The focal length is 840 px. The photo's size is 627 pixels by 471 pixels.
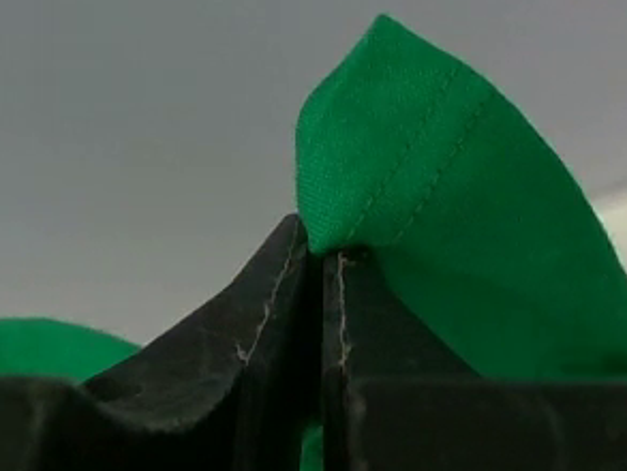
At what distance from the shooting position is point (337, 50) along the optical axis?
0.505 meters

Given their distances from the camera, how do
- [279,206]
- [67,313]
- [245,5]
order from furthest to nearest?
[67,313], [279,206], [245,5]

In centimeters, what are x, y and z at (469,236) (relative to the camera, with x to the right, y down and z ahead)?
(2.4, 0.0, 13.1)

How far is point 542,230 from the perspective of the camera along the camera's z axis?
0.445 ft

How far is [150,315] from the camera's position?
2.390 feet

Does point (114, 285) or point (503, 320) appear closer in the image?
point (503, 320)

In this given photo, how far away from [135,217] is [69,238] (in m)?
0.057

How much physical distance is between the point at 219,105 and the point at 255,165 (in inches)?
2.44

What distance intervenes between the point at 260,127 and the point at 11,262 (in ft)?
0.795

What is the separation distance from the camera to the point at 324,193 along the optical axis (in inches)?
5.00

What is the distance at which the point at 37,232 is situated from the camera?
63.5 cm

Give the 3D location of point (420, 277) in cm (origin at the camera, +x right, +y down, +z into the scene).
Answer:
(1.7, 0.6, 13.1)

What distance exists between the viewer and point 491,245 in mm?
133

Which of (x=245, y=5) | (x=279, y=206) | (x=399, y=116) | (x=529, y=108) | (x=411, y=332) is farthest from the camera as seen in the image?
(x=279, y=206)

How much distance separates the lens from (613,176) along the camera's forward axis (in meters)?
0.610

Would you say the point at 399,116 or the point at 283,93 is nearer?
the point at 399,116

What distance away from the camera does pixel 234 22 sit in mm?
485

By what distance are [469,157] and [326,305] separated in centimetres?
4.0

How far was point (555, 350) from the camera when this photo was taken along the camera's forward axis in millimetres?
142

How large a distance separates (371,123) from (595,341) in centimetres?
5.5

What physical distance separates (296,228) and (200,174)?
1.516 ft

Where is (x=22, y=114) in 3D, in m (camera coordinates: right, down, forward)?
(-0.185, -0.078, 0.539)

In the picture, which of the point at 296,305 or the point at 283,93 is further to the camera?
the point at 283,93
